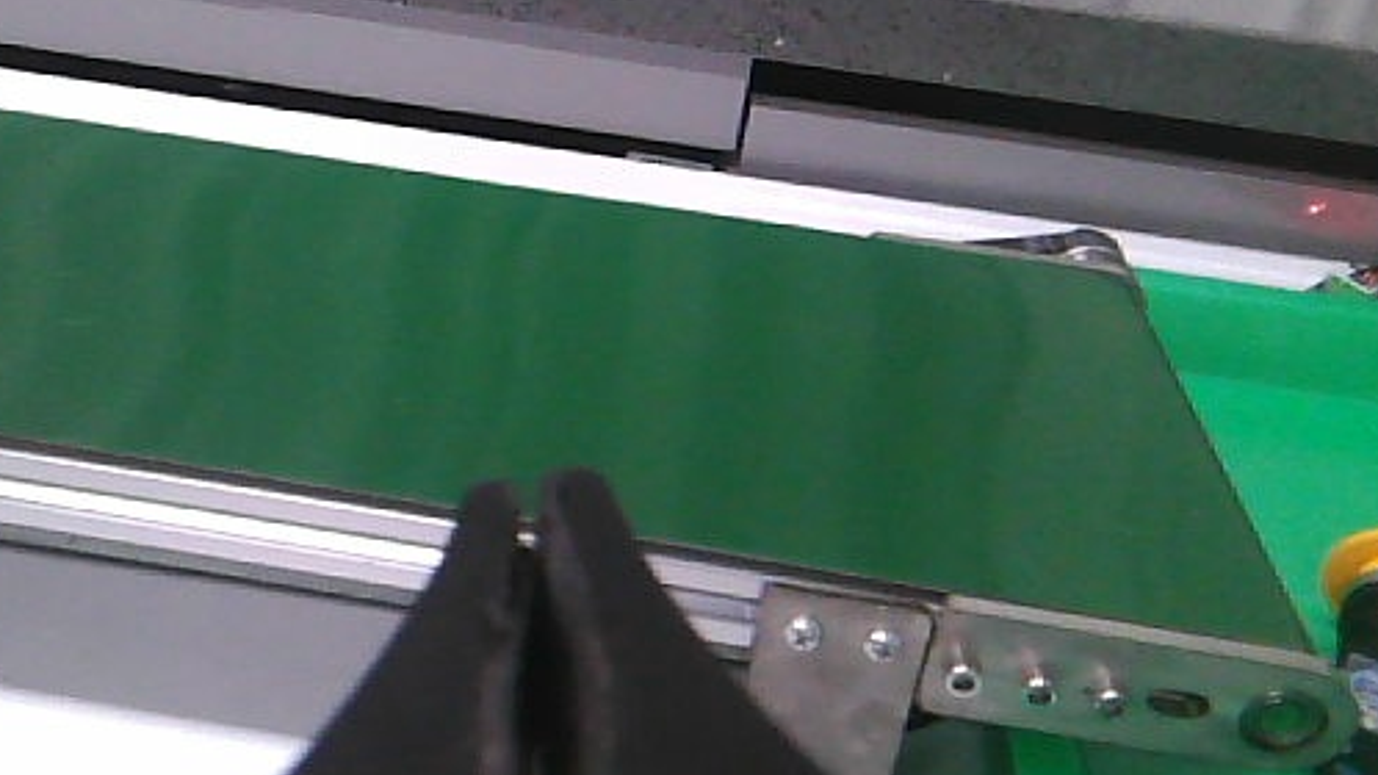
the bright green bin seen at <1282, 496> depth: 16.8 inches
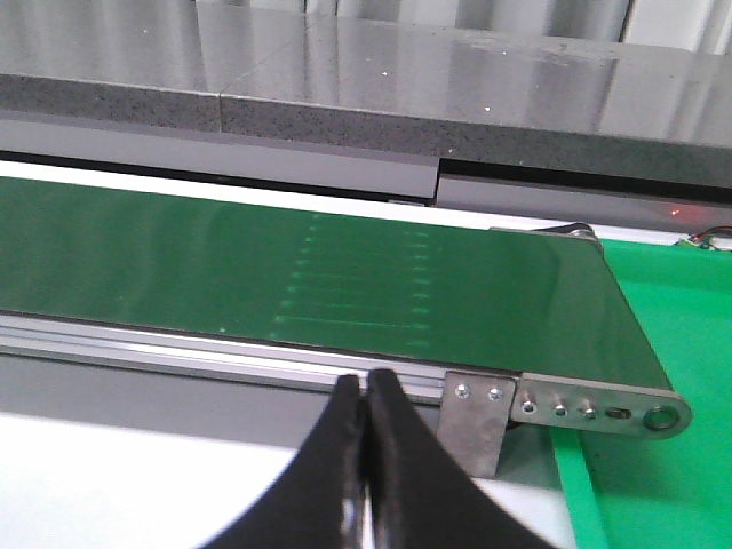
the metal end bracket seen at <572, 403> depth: 10.6 inches
